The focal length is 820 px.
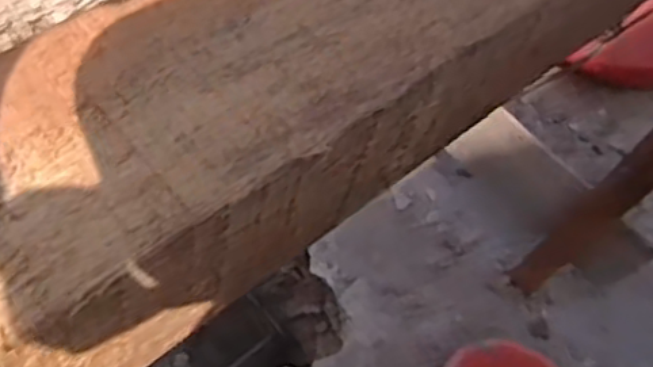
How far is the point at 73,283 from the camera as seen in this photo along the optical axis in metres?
0.10

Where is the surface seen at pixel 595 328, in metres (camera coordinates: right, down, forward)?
(0.449, 0.248, 1.554)

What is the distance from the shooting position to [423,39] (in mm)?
127

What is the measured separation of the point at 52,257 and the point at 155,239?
1.3 cm

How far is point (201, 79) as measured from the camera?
116 mm

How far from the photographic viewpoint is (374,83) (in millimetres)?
121

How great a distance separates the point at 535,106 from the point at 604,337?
547mm

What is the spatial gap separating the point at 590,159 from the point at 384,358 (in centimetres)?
63.0

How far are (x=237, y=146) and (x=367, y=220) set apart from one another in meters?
1.49

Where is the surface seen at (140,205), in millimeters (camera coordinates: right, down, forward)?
(-24, 3, 104)

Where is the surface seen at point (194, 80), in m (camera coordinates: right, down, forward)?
(-0.019, -0.015, 0.116)

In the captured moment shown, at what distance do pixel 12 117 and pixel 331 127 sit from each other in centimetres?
4.4

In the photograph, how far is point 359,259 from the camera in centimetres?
153.6

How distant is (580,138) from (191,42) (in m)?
1.75

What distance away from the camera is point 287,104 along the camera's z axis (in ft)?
0.38

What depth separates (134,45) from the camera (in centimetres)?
11.8

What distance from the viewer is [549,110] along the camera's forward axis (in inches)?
75.72

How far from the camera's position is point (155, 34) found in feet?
0.39
